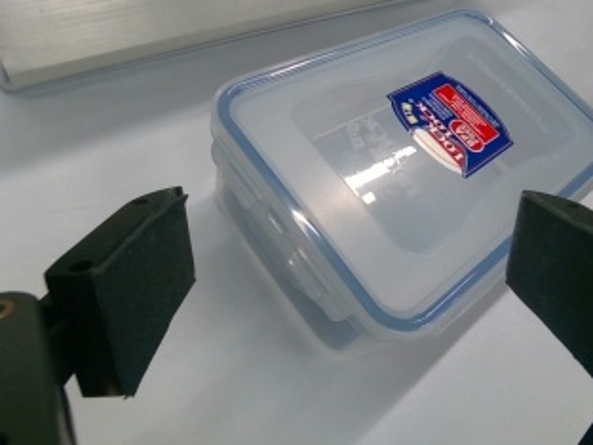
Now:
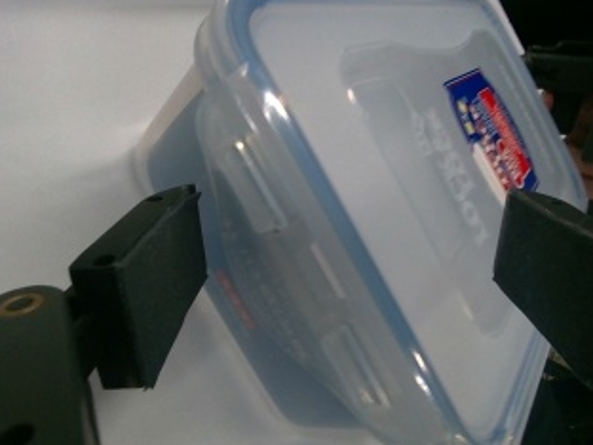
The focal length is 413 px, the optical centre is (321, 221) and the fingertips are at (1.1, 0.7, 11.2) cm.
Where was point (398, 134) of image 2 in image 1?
[336, 139]
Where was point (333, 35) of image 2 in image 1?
[290, 94]
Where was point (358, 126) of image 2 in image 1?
[305, 141]
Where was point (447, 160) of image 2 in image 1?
[381, 146]
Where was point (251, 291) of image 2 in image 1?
[261, 239]
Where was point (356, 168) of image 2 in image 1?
[302, 165]
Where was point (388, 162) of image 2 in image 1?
[325, 157]
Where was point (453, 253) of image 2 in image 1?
[383, 207]
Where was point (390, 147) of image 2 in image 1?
[328, 149]
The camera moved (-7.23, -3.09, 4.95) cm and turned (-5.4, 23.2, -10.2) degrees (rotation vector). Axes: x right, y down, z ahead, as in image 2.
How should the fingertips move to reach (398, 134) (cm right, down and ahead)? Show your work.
Match in image 1: (336, 139)
Lens distortion: small
Corrected for the turn = (336, 139) rotated by (5.4, -23.2, 10.2) degrees = (181, 79)
Parallax in x = 181 - 398 = -217 px
Pixels from centre = 181 - 321 = -140 px
Depth = (focal length * move right - pixels from centre * move ahead) / parallax = (413 * (-7.23) - (-140) * 4.95) / (-217) = (-2985.99 - (-693)) / (-217) = -2292.99 / (-217) = 10.6 cm
Right of the camera = (x - centre x) * depth / focal length = (398 - 321) * 10.6 / 413 = 2.0 cm
Down from the camera = (y - centre y) * depth / focal length = (134 - 221) * 10.6 / 413 = -2.2 cm
Offset = (right, down, depth) - fingertips = (2.0, -2.2, 10.6) - (1.1, 0.7, 11.2) = (0.9, -2.9, -0.6) cm
Between the fingers? no
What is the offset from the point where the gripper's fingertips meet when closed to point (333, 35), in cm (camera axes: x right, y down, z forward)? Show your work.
Match in image 1: (290, 94)
Lens distortion: small
Corrected for the turn = (290, 94) rotated by (5.4, -23.2, 10.2) degrees = (134, 12)
Parallax in x = 134 - 333 = -199 px
Pixels from centre = 134 - 321 = -187 px
Depth = (focal length * move right - pixels from centre * move ahead) / parallax = (413 * (-7.23) - (-187) * 4.95) / (-199) = (-2985.99 - (-925.65)) / (-199) = -2060.34 / (-199) = 10.4 cm
Right of the camera = (x - centre x) * depth / focal length = (333 - 321) * 10.4 / 413 = 0.3 cm
Down from the camera = (y - centre y) * depth / focal length = (35 - 221) * 10.4 / 413 = -4.7 cm
Offset = (right, down, depth) - fingertips = (0.3, -4.7, 10.4) - (1.1, 0.7, 11.2) = (-0.8, -5.4, -0.8) cm
Between the fingers? no
